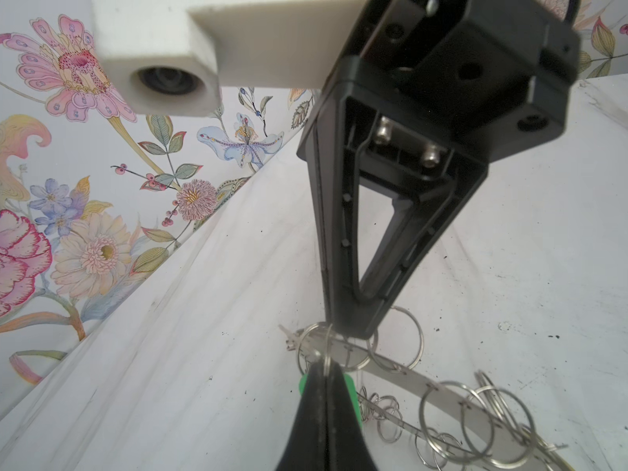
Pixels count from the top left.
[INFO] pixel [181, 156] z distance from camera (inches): 21.5
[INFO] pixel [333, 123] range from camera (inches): 3.4
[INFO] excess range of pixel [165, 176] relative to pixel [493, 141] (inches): 17.4
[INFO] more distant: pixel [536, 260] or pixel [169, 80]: pixel [536, 260]
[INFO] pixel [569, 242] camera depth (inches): 9.6
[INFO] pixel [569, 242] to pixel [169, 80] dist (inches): 13.3
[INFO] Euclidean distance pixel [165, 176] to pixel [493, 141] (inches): 22.5
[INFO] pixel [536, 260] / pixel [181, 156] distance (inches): 23.3
